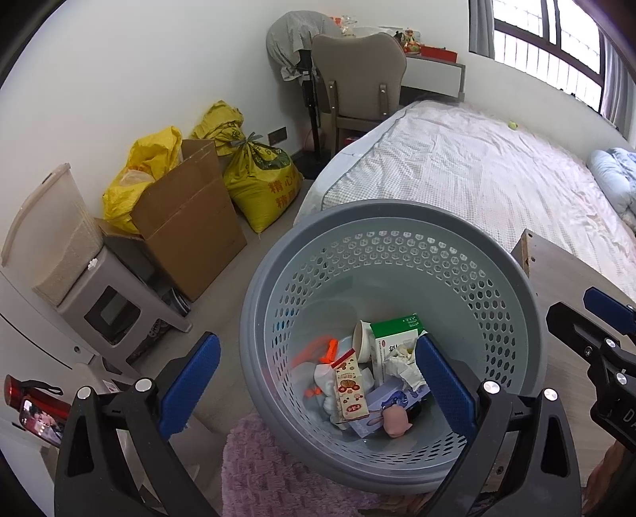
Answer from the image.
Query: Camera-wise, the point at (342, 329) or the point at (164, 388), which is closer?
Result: The point at (164, 388).
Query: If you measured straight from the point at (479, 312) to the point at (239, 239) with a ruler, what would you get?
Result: Around 1028 millimetres.
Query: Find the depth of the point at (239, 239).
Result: Around 1084 millimetres.
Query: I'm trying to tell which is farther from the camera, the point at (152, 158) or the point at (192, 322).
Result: The point at (192, 322).
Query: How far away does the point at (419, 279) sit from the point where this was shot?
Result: Around 300 millimetres.
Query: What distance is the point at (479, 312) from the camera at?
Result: Around 236 millimetres.
